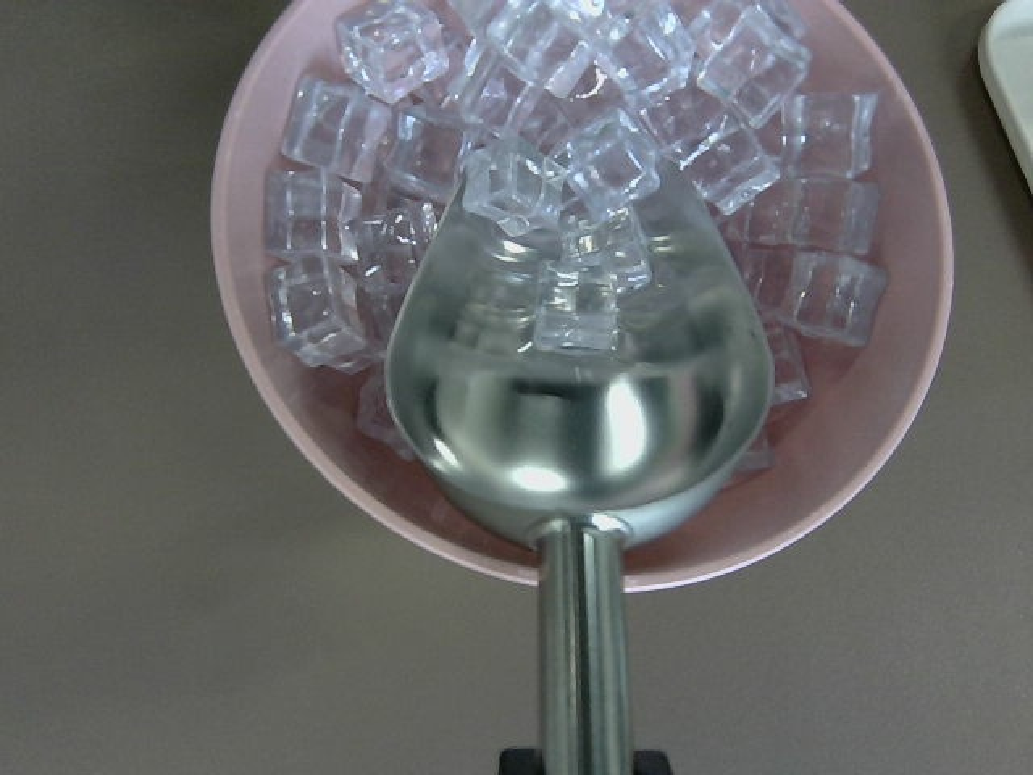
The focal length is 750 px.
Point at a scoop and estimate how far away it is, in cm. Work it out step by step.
Pixel: (578, 456)
Edges: (466, 513), (770, 383)
Size in pixels = sqrt((770 - 466)**2 + (513 - 383)**2) = 331 px
Physical size ~ 7.2 cm
Depth = focal length * physical size / size in pixels = 750 * 7.2 / 331 = 16.3 cm
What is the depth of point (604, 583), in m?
0.143
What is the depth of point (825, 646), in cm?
27.7
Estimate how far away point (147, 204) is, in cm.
28.4
